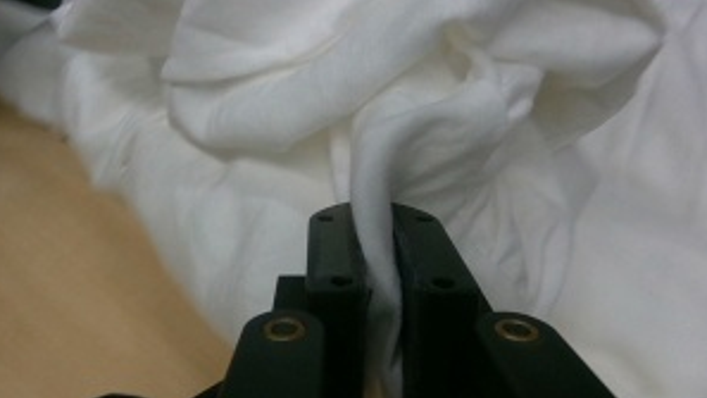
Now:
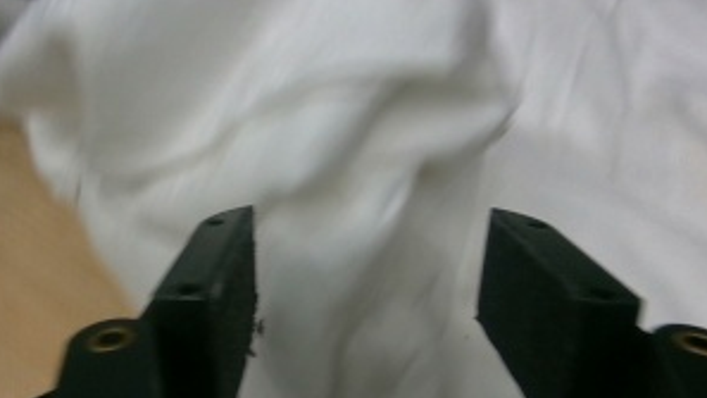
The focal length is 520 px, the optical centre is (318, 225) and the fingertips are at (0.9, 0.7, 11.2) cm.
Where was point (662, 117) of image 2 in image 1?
out of view
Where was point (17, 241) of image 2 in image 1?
[30, 253]
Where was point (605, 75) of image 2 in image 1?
[683, 101]
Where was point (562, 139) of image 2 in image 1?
[632, 178]
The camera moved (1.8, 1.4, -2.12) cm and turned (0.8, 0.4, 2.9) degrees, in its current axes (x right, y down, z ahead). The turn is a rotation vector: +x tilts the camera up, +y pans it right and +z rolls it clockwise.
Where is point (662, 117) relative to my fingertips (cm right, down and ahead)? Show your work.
In image 1: out of view, so can't triangulate
Depth by eye ≈ 23.9 cm
Right of the camera ≈ 16.0 cm
Down from the camera ≈ -5.0 cm
Offset = (right, down, depth) - fingertips = (16.0, -5.0, 23.9) - (0.9, 0.7, 11.2) = (15.1, -5.7, 12.7) cm
Between the fingers? no
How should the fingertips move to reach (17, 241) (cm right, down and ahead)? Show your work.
In image 1: (30, 253)
Lens distortion: small
Corrected for the turn = (30, 253) rotated by (-0.8, -0.4, -2.9) degrees = (27, 275)
Parallax in y = 275 - 241 = 34 px
Pixels from centre = 275 - 225 = 50 px
Depth = (focal length * move down - pixels from centre * move ahead) / parallax = (520 * 1.4 - 50 * (-2.12)) / 34 = (728 - (-106)) / 34 = 834 / 34 = 24.5 cm
Right of the camera = (x - centre x) * depth / focal length = (17 - 318) * 24.5 / 520 = -14.2 cm
Down from the camera = (y - centre y) * depth / focal length = (241 - 225) * 24.5 / 520 = 0.8 cm
Offset = (right, down, depth) - fingertips = (-14.2, 0.8, 24.5) - (0.9, 0.7, 11.2) = (-15.1, 0.1, 13.3) cm
Between the fingers? no
